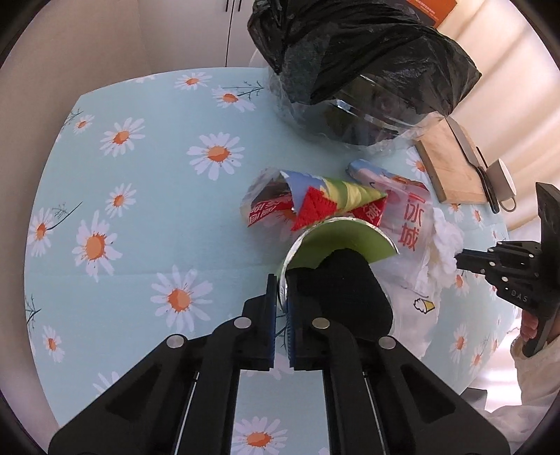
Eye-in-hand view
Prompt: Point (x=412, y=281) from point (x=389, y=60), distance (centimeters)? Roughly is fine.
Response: Approximately 17 cm.

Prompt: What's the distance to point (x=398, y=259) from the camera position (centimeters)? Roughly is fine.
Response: Approximately 15 cm.

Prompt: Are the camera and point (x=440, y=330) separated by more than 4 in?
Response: Yes.

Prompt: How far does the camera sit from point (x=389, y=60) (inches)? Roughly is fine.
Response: Approximately 4 in.

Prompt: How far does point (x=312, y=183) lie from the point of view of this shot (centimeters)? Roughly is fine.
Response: Approximately 10 cm.

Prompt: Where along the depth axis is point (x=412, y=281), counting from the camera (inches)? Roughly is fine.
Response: Approximately 6 in.

